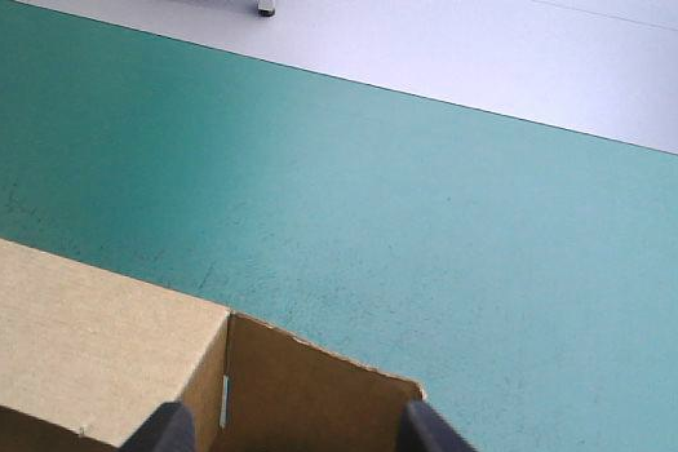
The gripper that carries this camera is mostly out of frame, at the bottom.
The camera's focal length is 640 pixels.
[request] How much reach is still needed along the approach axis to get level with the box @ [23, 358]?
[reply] 15.2 cm
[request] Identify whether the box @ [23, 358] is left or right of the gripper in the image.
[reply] left
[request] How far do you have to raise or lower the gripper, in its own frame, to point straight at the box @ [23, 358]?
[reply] 6.0 cm down
